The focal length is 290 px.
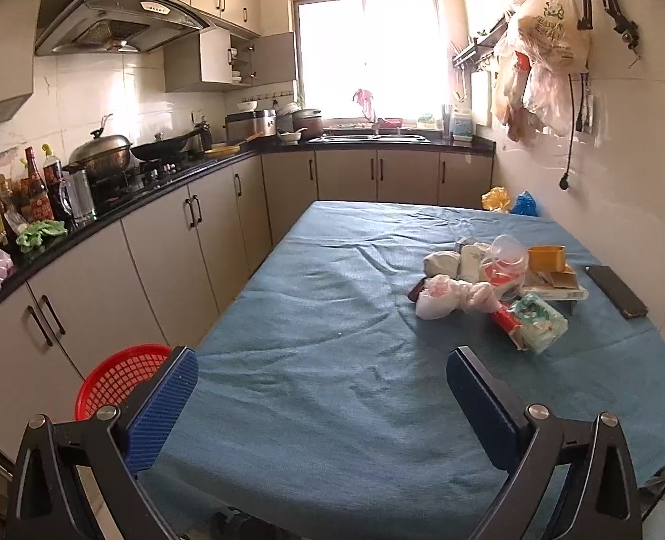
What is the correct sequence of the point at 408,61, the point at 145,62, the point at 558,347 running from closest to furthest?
the point at 558,347, the point at 145,62, the point at 408,61

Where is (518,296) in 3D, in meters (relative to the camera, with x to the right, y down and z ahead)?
(0.278, 0.041, 0.374)

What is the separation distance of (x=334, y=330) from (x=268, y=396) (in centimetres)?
11.5

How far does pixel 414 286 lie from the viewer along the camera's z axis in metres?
0.389

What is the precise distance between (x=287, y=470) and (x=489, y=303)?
0.836 feet

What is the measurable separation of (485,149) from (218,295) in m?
1.676

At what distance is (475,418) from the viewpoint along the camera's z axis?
0.079 meters

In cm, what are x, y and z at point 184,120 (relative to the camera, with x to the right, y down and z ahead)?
(-100.0, -101.0, 161.8)

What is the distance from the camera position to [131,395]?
0.228 ft

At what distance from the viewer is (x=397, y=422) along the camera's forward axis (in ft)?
0.741

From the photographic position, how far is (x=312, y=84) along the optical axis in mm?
1969

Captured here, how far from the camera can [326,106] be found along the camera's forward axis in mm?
2035

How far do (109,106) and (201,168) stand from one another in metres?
0.686

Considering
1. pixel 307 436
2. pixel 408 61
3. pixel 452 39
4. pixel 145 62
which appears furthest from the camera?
pixel 408 61

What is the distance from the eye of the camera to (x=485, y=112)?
1.422 m

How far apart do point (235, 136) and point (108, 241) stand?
121.8 cm

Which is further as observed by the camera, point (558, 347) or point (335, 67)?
point (335, 67)

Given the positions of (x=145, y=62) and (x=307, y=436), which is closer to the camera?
(x=307, y=436)

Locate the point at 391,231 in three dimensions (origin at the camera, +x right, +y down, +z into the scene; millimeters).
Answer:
(120, -77, 585)

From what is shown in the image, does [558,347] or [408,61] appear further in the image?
[408,61]

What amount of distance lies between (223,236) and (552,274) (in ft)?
4.505

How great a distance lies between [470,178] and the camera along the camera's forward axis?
153.1 cm

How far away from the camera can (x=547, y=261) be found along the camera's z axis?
0.345m
